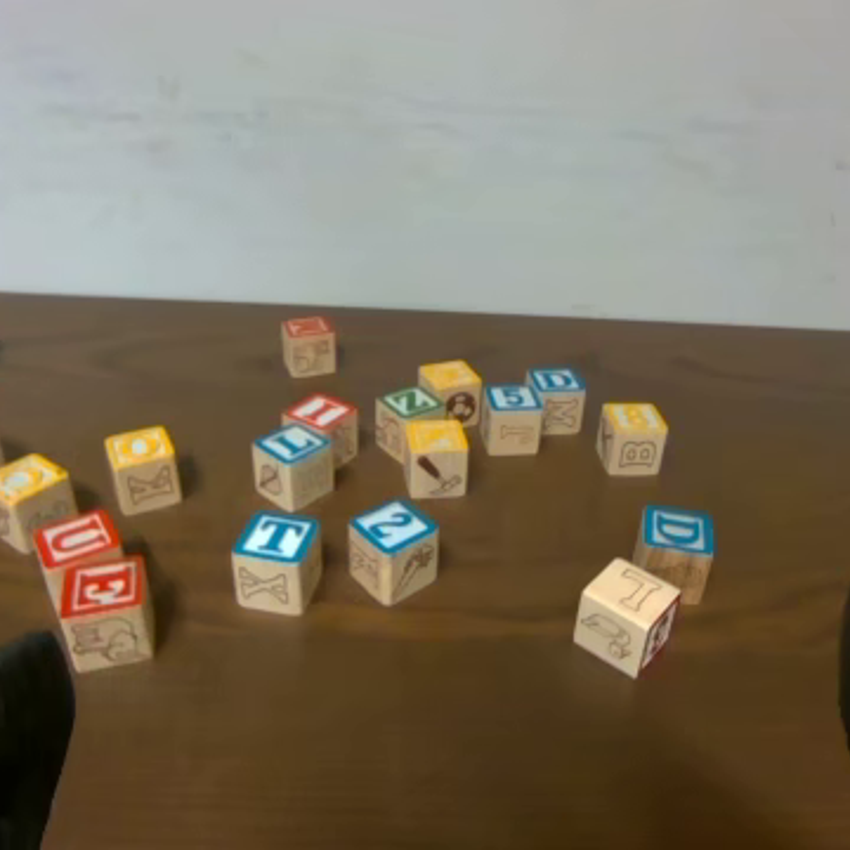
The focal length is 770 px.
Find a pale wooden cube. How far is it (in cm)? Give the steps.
Position in the image: (629, 603)
Edge pixels: (603, 659), (646, 573)
Span in pixels = sqrt((646 - 603)**2 + (659 - 573)**2) = 96 px
Actual span ~ 4.0 cm
Depth = focal length * actual span / span in pixels = 770 * 4.0 / 96 = 32.1 cm
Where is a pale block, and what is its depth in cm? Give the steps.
Position in the image: (633, 426)
Edge pixels: (632, 404), (632, 475)
Span in pixels = 475 - 404 = 71 px
Actual span ~ 4.0 cm
Depth = focal length * actual span / span in pixels = 770 * 4.0 / 71 = 43.4 cm
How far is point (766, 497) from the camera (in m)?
0.426
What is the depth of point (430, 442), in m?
0.398
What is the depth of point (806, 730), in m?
0.293
